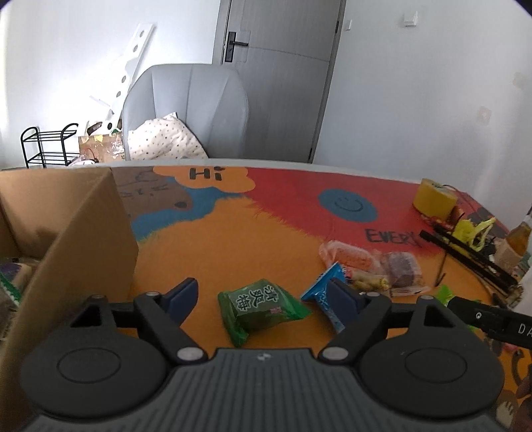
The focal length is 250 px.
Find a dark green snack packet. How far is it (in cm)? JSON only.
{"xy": [257, 305], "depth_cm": 16.4}
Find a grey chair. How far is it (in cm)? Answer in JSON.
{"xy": [186, 110], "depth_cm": 86.2}
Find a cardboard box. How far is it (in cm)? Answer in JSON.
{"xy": [66, 229], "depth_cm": 9.0}
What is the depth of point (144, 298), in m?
0.090
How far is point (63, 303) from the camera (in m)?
0.078
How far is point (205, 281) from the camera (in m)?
0.214
